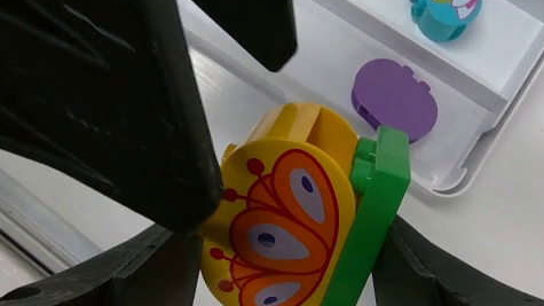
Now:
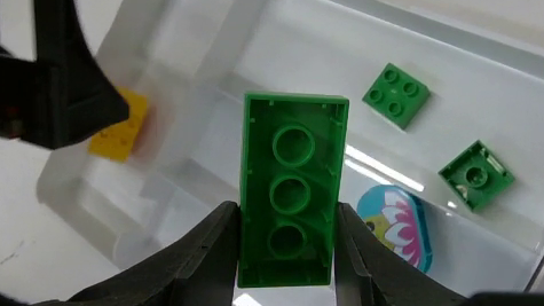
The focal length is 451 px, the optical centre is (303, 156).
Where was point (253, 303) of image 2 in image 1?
hidden
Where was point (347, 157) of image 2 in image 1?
out of view
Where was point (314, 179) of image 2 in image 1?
moved
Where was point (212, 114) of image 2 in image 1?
out of view
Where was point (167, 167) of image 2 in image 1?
out of view
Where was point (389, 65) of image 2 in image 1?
out of view
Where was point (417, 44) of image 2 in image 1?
out of view
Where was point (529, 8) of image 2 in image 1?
out of view
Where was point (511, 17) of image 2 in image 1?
out of view
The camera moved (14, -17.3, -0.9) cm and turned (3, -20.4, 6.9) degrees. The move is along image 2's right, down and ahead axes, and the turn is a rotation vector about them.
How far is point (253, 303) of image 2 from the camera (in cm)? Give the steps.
Same point in image 1: hidden, so can't triangulate
Estimated depth ≈ 34.0 cm
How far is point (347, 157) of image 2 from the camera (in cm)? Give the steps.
Same point in image 1: out of view, so can't triangulate
Estimated depth ≈ 32.5 cm
